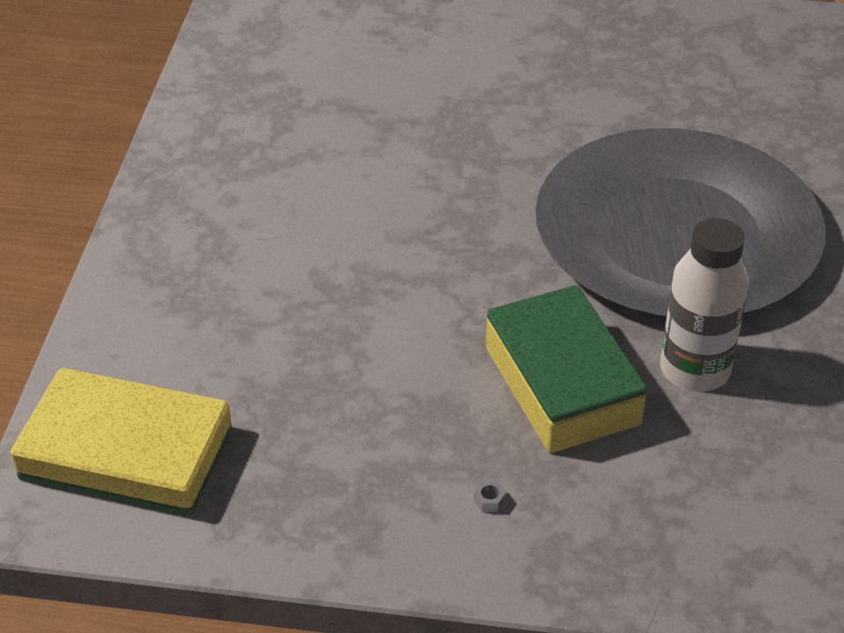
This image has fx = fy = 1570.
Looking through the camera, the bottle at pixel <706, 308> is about 92.9 cm away.
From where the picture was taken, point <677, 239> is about 107.5 cm away.
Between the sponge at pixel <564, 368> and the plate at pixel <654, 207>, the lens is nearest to the sponge.
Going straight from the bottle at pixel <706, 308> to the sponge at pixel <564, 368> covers 9.2 cm.
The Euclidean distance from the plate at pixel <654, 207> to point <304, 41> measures 33.0 cm.
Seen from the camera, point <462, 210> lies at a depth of 110.3 cm.
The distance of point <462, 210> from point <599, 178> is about 10.1 cm.
